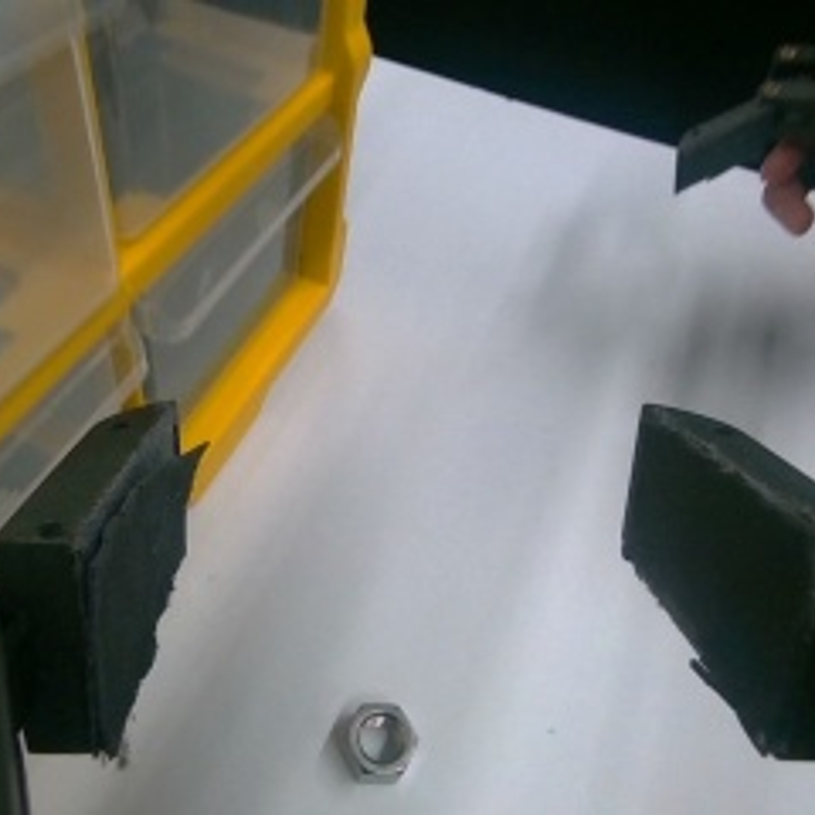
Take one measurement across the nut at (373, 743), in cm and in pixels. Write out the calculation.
Actual size ~ 2.3 cm
Opposite edges: (341, 743), (415, 743)
Size in pixels = 415 - 341 = 74 px
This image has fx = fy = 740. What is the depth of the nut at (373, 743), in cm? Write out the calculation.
Depth = focal length * actual size / size in pixels = 740 * 2.3 / 74 = 23.0 cm
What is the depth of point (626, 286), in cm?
38.4
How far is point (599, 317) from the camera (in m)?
0.37
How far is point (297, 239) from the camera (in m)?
0.30
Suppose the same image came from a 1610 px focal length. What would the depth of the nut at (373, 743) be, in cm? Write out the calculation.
Depth = focal length * actual size / size in pixels = 1610 * 2.3 / 74 = 50.0 cm
